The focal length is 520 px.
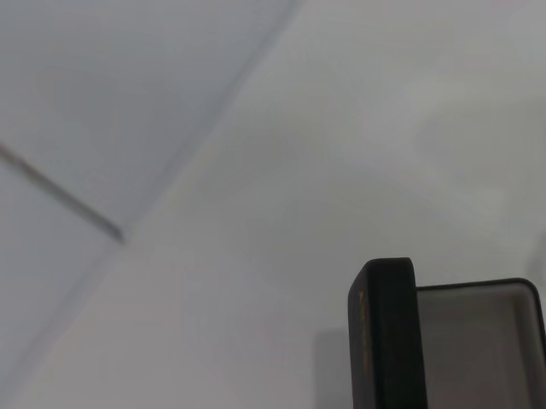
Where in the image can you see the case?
[400, 341]

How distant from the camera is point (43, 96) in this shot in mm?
293

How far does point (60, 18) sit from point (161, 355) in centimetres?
20.8

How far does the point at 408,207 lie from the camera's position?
0.334 metres

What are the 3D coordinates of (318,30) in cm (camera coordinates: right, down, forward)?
(4.3, -14.7, 43.5)

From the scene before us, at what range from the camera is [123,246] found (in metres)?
0.372

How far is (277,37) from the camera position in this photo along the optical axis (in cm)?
43.7

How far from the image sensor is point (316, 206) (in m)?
0.349

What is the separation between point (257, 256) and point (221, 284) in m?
0.030

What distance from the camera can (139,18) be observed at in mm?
322

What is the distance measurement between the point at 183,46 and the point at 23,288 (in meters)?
0.191

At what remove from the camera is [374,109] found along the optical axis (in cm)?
37.3

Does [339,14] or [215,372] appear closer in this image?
[215,372]

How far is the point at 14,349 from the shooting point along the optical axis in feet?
1.122

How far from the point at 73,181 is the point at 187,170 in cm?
8.4

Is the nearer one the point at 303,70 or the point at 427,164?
the point at 427,164

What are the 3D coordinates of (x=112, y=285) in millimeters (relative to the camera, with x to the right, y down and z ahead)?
(-108, 55, 364)

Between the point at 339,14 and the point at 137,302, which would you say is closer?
the point at 137,302
